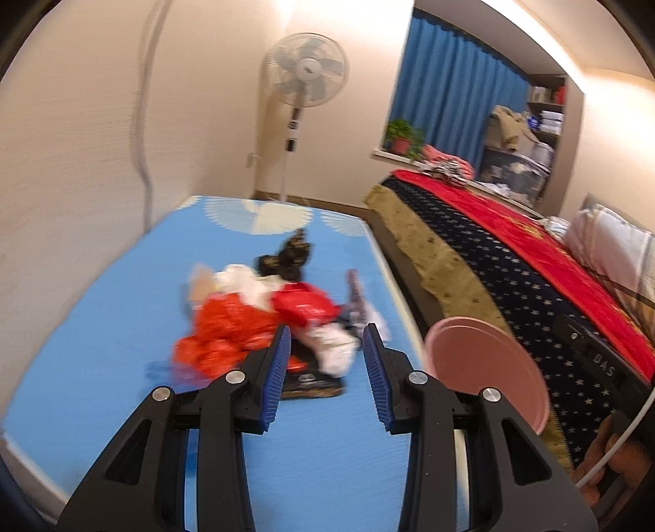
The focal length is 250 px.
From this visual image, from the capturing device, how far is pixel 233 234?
47.4cm

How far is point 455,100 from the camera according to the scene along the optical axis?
1.830m

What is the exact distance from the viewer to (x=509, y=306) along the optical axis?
392mm

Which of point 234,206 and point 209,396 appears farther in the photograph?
point 234,206

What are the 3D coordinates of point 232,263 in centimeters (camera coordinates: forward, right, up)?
(38.6, -15.3, 0.6)

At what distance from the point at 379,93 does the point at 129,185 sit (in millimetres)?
1572

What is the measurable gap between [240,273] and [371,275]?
0.215 meters

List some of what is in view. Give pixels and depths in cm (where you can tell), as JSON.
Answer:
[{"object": "blue mattress", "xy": [102, 327]}, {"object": "white standing fan", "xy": [303, 82], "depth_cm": 103.8}, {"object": "flat black packet", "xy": [313, 383], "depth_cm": 22.5}]

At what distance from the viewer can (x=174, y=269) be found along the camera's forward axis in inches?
13.12

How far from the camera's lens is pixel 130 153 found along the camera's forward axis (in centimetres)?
28.7

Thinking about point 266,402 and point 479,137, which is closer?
point 266,402

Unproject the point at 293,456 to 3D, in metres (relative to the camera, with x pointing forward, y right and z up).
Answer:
(0.161, -0.028, -0.154)

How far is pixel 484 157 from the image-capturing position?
210.6 centimetres

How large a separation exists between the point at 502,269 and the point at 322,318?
401 mm

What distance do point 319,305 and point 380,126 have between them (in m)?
1.574

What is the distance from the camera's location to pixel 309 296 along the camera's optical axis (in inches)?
10.79

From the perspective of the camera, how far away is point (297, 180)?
1590 mm

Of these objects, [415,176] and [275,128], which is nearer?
[415,176]
